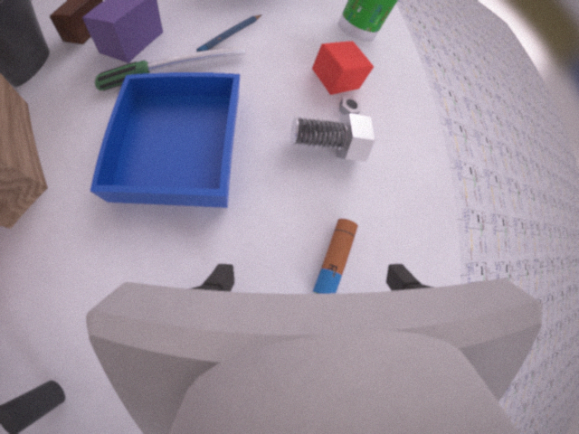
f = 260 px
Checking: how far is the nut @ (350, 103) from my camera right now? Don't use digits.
twenty centimetres
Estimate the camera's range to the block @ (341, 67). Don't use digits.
seventeen centimetres
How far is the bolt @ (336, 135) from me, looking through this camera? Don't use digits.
sixteen centimetres
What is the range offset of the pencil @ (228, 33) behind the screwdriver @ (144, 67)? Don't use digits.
three centimetres
